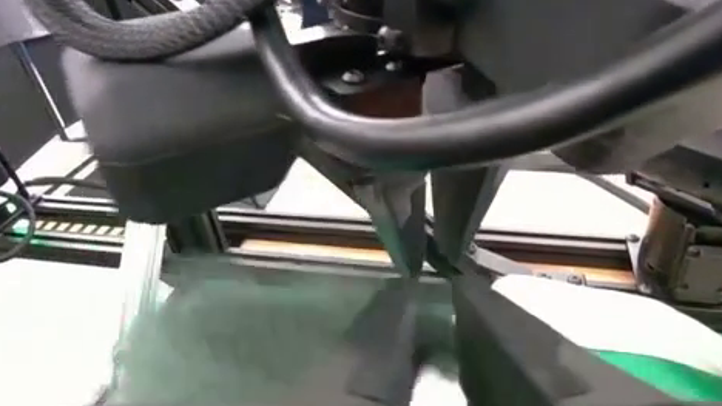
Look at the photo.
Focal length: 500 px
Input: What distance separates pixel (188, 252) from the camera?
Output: 0.393 m
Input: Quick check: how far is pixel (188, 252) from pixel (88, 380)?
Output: 0.111 m
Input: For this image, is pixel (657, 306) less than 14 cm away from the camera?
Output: Nope
